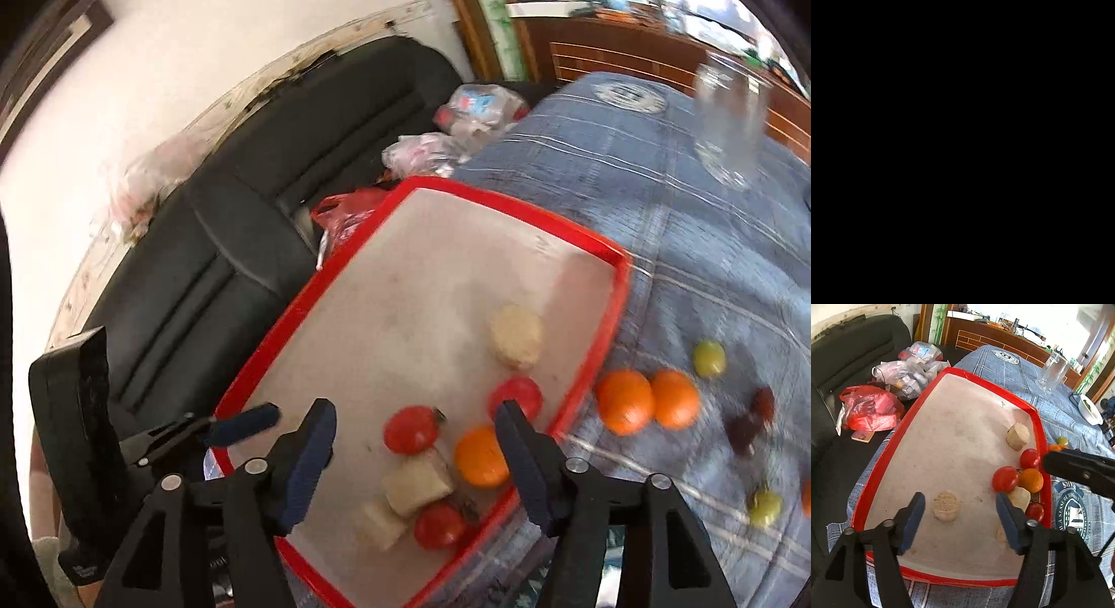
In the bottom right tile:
Q: Depth difference? the spot at pixel (967, 396) vs. the spot at pixel (1034, 536).
A) 9.8 centimetres B) 34.2 centimetres C) 18.3 centimetres D) 5.2 centimetres
A: C)
Q: How far is the red-rimmed white tray at (883, 454) from where the picture was taken?
A) 26.5 centimetres B) 5.8 centimetres C) 56.5 centimetres D) 12.4 centimetres
A: D)
Q: Please determine how far apart the red plastic bag at (870, 410) and the spot at pixel (1010, 429) are.
A) 101.0 centimetres B) 52.4 centimetres
A: B)
Q: What's the depth of the red plastic bag at (870, 410) in this frame?
A) 46.5 centimetres B) 25.8 centimetres C) 8.0 centimetres D) 14.3 centimetres
A: A)
Q: Compare the depth of the spot at pixel (992, 420) and the spot at pixel (928, 394). Which is farther?
A) the spot at pixel (928, 394) B) the spot at pixel (992, 420)
A: B)
Q: I'd like the distance from the camera to the spot at pixel (1010, 429).
A) 42.6 centimetres B) 21.0 centimetres
A: B)
